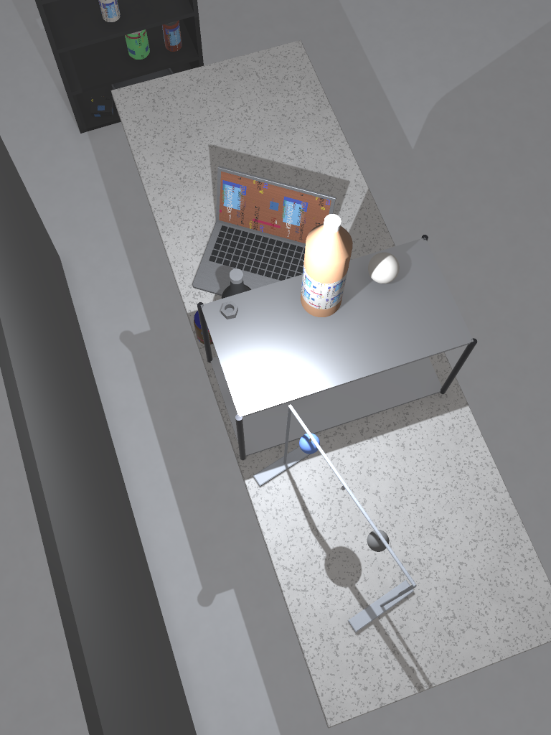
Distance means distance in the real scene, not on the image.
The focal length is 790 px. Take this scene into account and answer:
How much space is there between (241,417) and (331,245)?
15.66 inches

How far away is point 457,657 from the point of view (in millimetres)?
1739

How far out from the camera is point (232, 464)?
2712 mm

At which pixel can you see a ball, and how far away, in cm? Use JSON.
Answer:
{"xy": [377, 542], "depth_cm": 142.6}

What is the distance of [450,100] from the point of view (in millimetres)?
3279

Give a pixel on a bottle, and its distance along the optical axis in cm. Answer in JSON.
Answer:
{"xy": [326, 267], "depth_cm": 148.0}

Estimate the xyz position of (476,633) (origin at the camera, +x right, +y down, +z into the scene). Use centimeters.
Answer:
(44.5, 58.8, 175.8)

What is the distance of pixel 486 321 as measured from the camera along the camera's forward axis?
291.8cm

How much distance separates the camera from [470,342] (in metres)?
1.670

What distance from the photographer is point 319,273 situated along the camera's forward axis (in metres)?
1.509

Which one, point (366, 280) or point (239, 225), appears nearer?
point (366, 280)

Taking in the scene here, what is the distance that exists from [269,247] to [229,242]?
0.345 ft

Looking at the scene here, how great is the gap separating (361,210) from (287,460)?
0.726m

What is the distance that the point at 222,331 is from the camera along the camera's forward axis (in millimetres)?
1670

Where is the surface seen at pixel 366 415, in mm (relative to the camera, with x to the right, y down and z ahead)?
(222, 116, 1930)

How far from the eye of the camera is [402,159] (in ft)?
10.403

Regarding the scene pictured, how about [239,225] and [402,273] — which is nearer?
[402,273]

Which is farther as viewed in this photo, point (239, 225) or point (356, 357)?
point (239, 225)

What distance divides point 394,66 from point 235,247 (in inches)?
66.29
